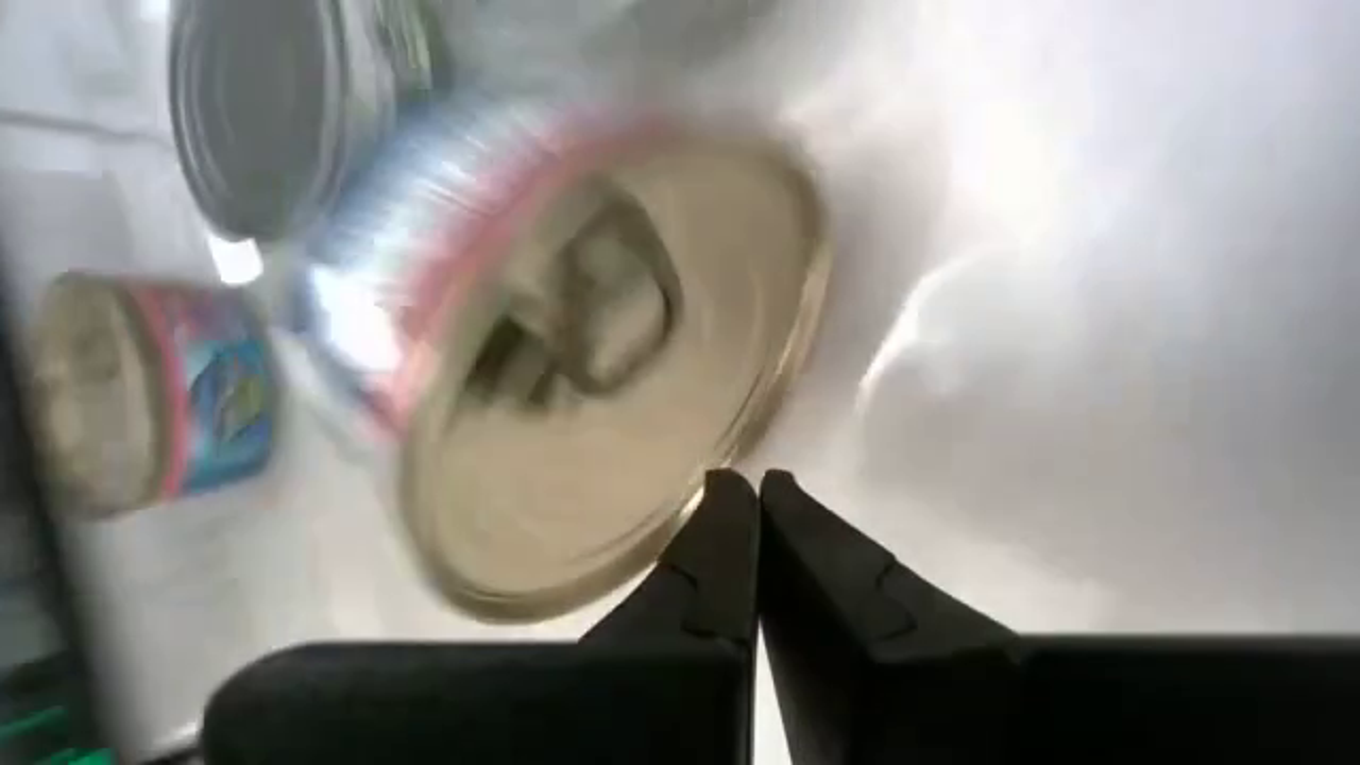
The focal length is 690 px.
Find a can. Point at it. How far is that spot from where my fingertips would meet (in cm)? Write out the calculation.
Where the fingertips would meet: at (750, 509), depth ≈ 11.0 cm
Can: at (158, 381), depth ≈ 21.8 cm
Forward = object depth - fingertip depth = 21.8 - 11.0 = 10.8 cm
Right of the fingertips ≈ -17.9 cm
Down from the fingertips ≈ -2.1 cm
Straight-line distance = sqrt(forward^2 + right^2 + down^2) = sqrt(10.8^2 + (-17.9)^2 + (-2.1)^2) = 21.0 cm
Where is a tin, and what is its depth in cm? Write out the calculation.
Pixel: (568, 268)
Edges: (398, 493), (711, 132)
Span in the image = sqrt((711 - 398)^2 + (493 - 132)^2) = 478 px
Real span ≈ 9.0 cm
Depth = focal length * real span / span in the image = 690 * 9.0 / 478 = 13.0 cm
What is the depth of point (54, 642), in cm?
36.1
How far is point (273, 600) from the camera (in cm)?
25.9
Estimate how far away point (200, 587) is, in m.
0.292
